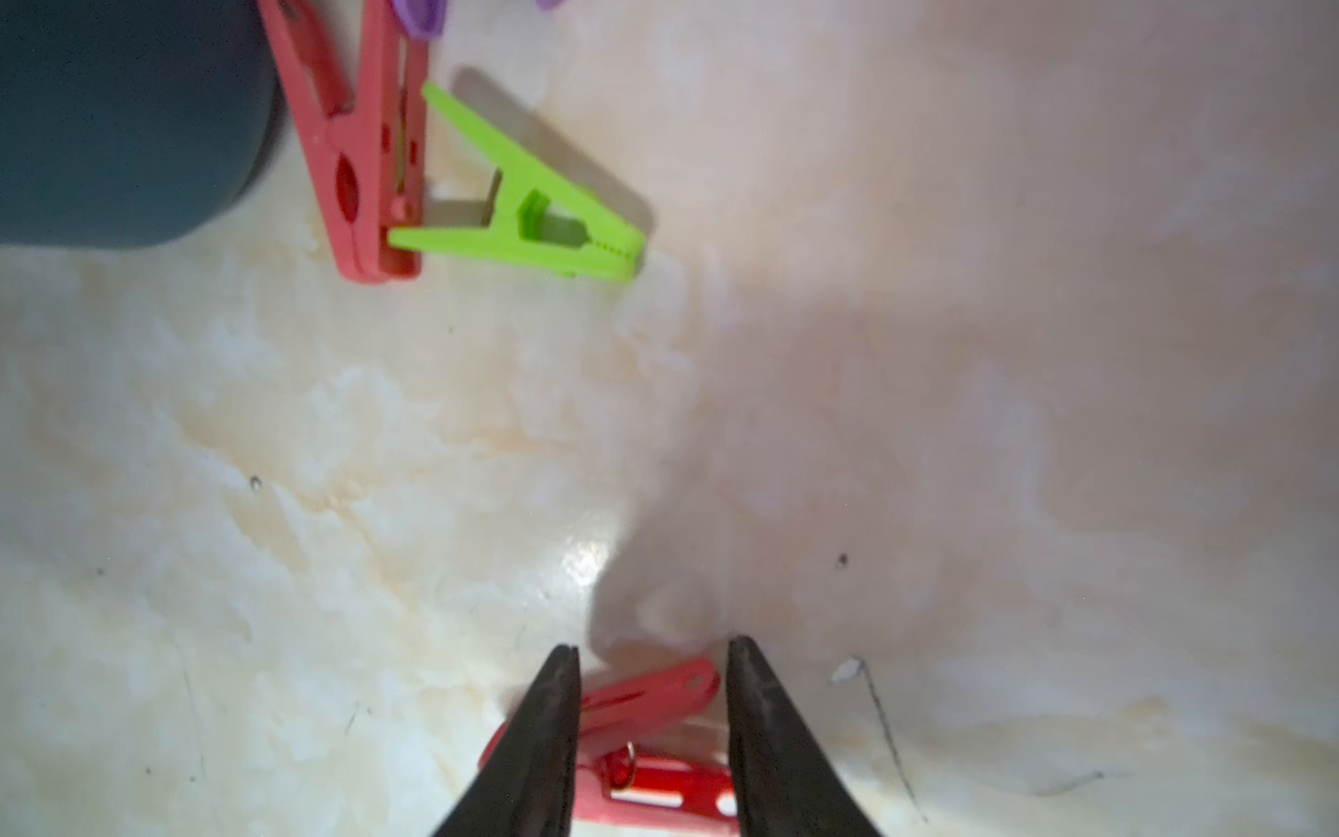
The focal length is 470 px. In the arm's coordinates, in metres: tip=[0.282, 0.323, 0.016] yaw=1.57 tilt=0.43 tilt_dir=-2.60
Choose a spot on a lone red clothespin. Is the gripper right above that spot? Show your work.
Lone red clothespin: at (653, 697)
Spot straight below the gripper: (664, 665)
Error right in the picture: about -0.001 m
Error up in the picture: about -0.005 m
Picture right, in the arm's axes = (cos(yaw), sin(yaw)) = (cos(1.57), sin(1.57)) = (0.001, 1.000)
Picture up, in the arm's axes = (-sin(yaw), cos(yaw)) = (-1.000, 0.001)
Move = error right * picture right + error up * picture up = -0.001 * (0.001, 1.000) + (-0.005) * (-1.000, 0.001) = (0.005, -0.001) m
Goal = tip + move = (0.282, 0.323) + (0.005, -0.001) = (0.287, 0.322) m
Length of the move = sqrt(0.005^2 + (-0.001)^2) = 0.005 m
Lined up (within 0.02 m)? 0.005 < 0.02, so yes
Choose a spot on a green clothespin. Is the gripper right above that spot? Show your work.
Green clothespin: at (522, 217)
Spot straight below the gripper: (664, 665)
Error right in the picture: about -0.026 m
Error up in the picture: about 0.085 m
Picture right, in the arm's axes = (cos(yaw), sin(yaw)) = (cos(1.57), sin(1.57)) = (0.001, 1.000)
Picture up, in the arm's axes = (-sin(yaw), cos(yaw)) = (-1.000, 0.001)
Move = error right * picture right + error up * picture up = -0.026 * (0.001, 1.000) + 0.085 * (-1.000, 0.001) = (-0.085, -0.026) m
Goal = tip + move = (0.282, 0.323) + (-0.085, -0.026) = (0.197, 0.297) m
Length of the move = sqrt((-0.085)^2 + (-0.026)^2) = 0.089 m
Lined up (within 0.02 m)? 0.089 >= 0.02, so no
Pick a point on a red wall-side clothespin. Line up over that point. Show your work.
Red wall-side clothespin: at (361, 160)
Spot straight below the gripper: (664, 665)
Error right in the picture: about -0.056 m
Error up in the picture: about 0.095 m
Picture right, in the arm's axes = (cos(yaw), sin(yaw)) = (cos(1.57), sin(1.57)) = (0.001, 1.000)
Picture up, in the arm's axes = (-sin(yaw), cos(yaw)) = (-1.000, 0.001)
Move = error right * picture right + error up * picture up = -0.056 * (0.001, 1.000) + 0.095 * (-1.000, 0.001) = (-0.095, -0.056) m
Goal = tip + move = (0.282, 0.323) + (-0.095, -0.056) = (0.187, 0.267) m
Length of the move = sqrt((-0.095)^2 + (-0.056)^2) = 0.110 m
Lined up before the move (within 0.02 m)? 0.110 >= 0.02, so no
